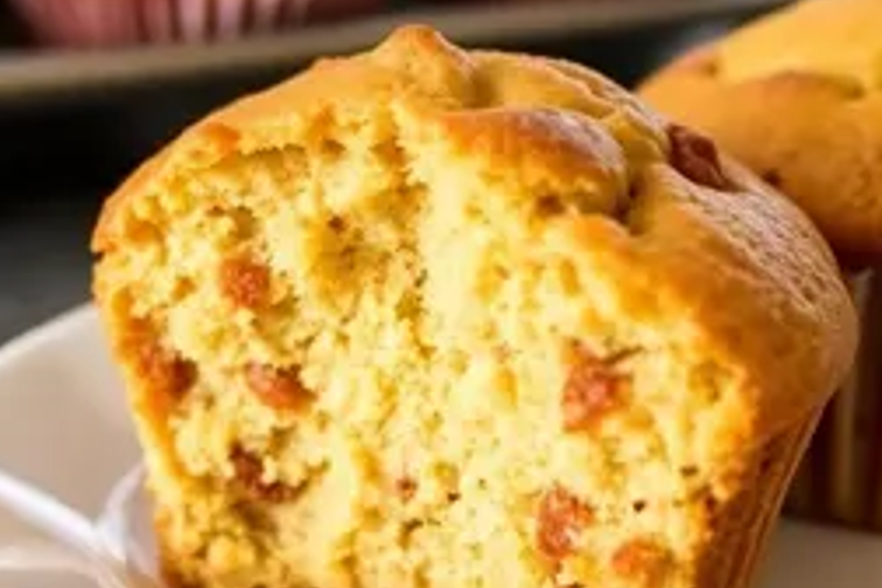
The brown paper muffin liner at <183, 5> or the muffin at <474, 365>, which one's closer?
The muffin.
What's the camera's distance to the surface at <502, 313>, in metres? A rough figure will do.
0.34 metres.
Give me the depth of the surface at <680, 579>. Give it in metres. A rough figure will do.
0.33 metres.
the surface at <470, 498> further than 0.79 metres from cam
No.
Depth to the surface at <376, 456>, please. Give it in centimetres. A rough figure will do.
35 centimetres.
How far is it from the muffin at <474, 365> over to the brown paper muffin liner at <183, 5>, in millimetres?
197 millimetres.
